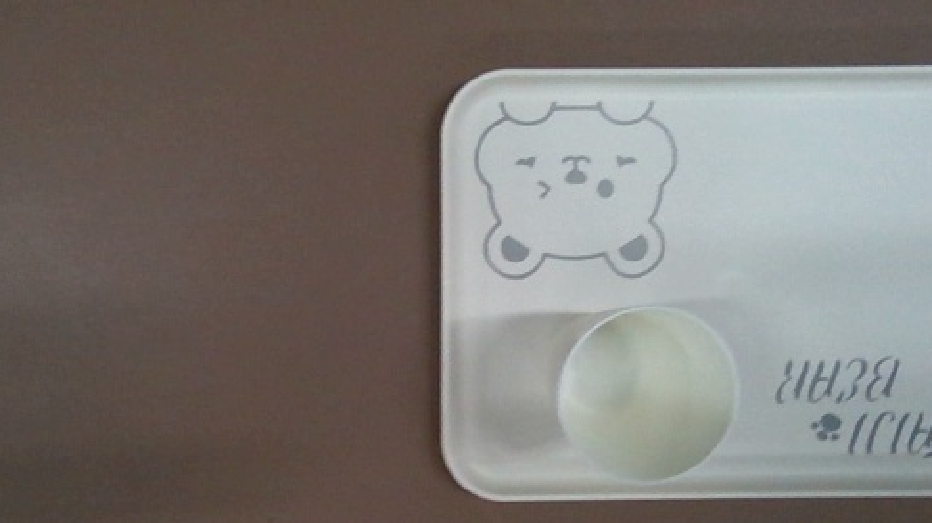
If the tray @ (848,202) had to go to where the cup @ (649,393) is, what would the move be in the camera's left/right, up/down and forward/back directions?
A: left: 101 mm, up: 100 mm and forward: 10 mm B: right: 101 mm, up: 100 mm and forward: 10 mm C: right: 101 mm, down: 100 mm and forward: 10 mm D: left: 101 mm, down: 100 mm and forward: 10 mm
D
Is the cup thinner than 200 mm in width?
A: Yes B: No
A
